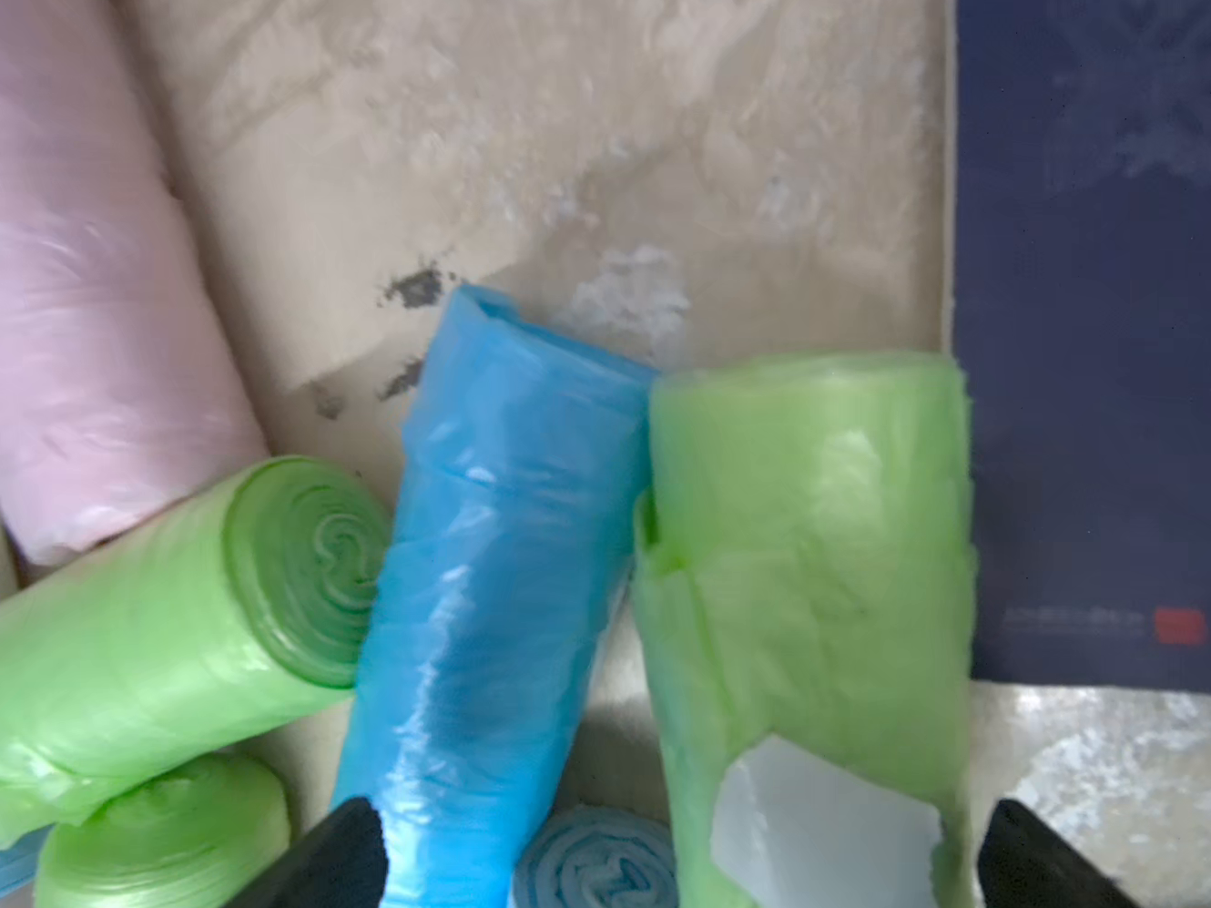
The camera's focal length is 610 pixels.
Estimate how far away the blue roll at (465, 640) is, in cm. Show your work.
Physical span ≈ 4.4 cm
Opposite edges: (372, 619), (591, 668)
Span in pixels = sqrt((591 - 372)^2 + (668 - 619)^2) = 224 px
Distance = focal length * physical span / span in pixels = 610 * 4.4 / 224 = 12.0 cm
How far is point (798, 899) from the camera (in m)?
0.086
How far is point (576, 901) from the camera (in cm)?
12.6
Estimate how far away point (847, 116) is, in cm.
12.1
